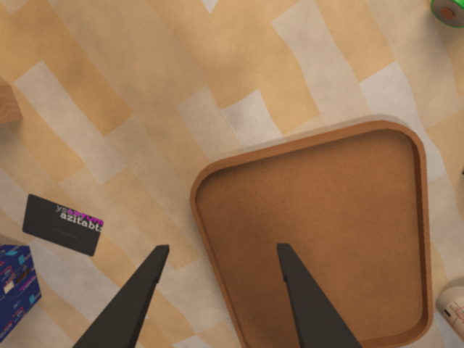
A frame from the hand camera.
Would you say the end effector should go up or down, in its camera view, to point directly at point (354,315)?
=> Move down in the image.
Is the tray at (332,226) positioned to the left or right of the gripper in this frame?
=> I'm going with right.
The card: nearer than 50cm to the end effector's fingertips? (yes/no)
=> yes
What's the approach-axis offset to the tray from the fingertips in centimetres?
=> 12.0cm in the pointing direction.
Per the end effector's camera, does it need to go up or down to point at point (68,133)?
=> I'd say up.
How far forward is point (265,45), measured from the fingertips along where the gripper points in centimetres?
=> 12.9cm more.
how much to move the arm left or right and up or down so it lines up with point (265,45)
Report lengths in centimetres.
=> Needs 3.4cm to the right and 12.0cm up to point at point (265,45).
